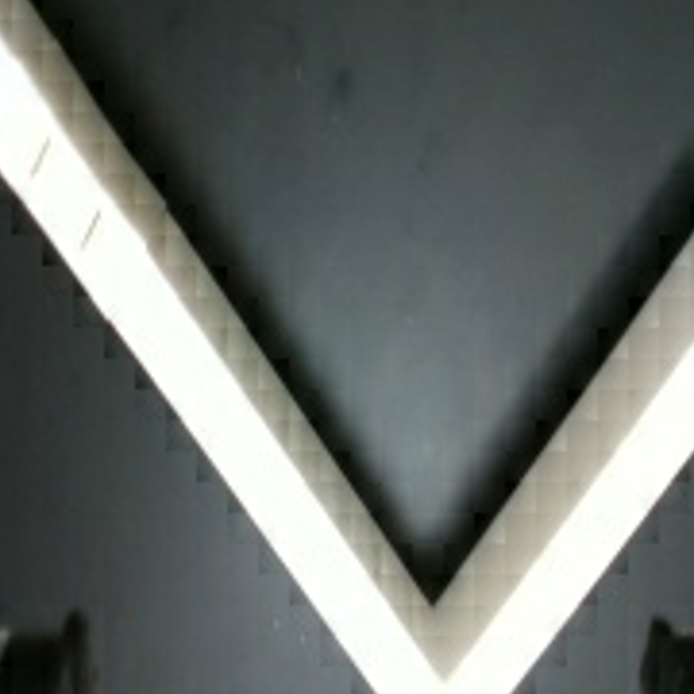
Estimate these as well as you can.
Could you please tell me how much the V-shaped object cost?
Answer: The photo can't show that.
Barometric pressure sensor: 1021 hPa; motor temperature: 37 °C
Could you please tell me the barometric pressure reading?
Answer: It is 1021 hPa.
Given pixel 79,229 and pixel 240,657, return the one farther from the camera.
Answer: Pixel 240,657.
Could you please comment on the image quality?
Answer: The image is blurry and blocky, with overexposed white areas against a dark background.
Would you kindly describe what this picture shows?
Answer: A bright white V-shaped structure with beige inner sides stands out against a dark grey surface, with dark parts, likely of the gripper, at the two lower corners.
